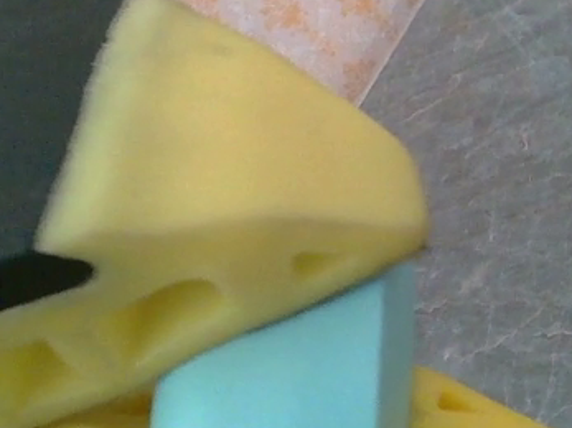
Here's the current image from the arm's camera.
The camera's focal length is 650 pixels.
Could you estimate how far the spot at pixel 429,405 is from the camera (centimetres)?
8.1 cm.
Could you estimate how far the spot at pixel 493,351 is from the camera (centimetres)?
33.0 cm.
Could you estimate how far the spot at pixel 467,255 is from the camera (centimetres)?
38.3 cm.
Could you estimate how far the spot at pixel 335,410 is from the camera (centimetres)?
6.1 cm.
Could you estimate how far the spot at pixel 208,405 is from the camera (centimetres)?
6.4 cm.
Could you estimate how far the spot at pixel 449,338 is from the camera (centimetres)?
35.8 cm.
